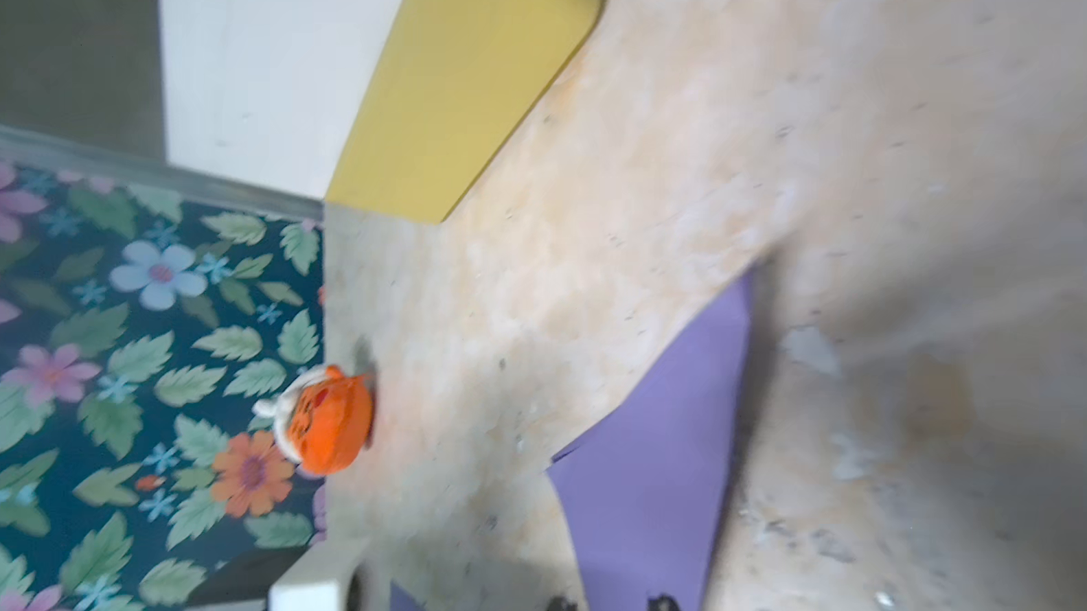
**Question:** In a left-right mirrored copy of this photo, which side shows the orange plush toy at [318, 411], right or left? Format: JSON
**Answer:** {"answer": "right"}

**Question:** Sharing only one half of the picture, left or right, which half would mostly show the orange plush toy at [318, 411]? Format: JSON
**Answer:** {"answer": "left"}

